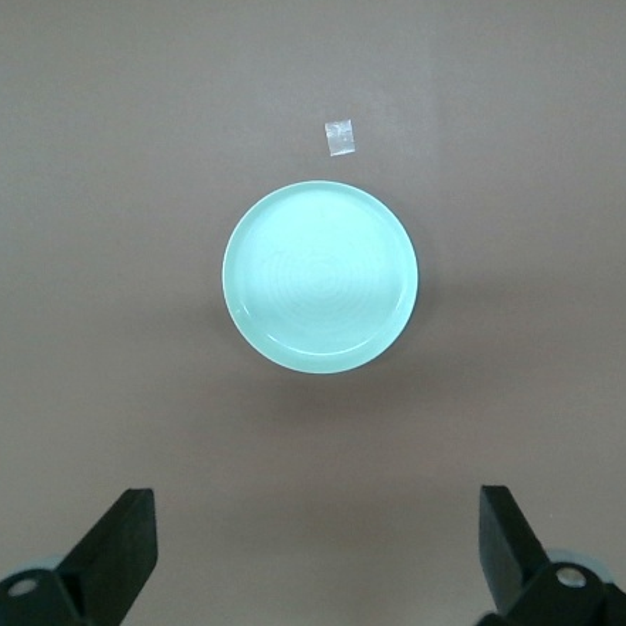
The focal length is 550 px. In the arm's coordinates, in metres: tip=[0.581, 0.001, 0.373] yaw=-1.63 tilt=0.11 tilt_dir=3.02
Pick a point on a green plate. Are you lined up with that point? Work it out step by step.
Green plate: at (321, 263)
Going straight down, the gripper lands at: (344, 277)
Offset right in the image: about -0.021 m
Offset up in the image: about 0.015 m
Image right, in the arm's axes = (cos(yaw), sin(yaw)) = (cos(-1.63), sin(-1.63)) = (-0.059, -0.998)
Image up, in the arm's axes = (-sin(yaw), cos(yaw)) = (0.998, -0.059)
Move = offset right * image right + offset up * image up = -0.021 * (-0.059, -0.998) + 0.015 * (0.998, -0.059) = (0.016, 0.020) m
New position = tip + move = (0.581, 0.001) + (0.016, 0.020) = (0.597, 0.021) m
Length of the move = sqrt(0.016^2 + 0.020^2) = 0.026 m
Lined up (within 0.02 m)? 0.026 >= 0.02, so no
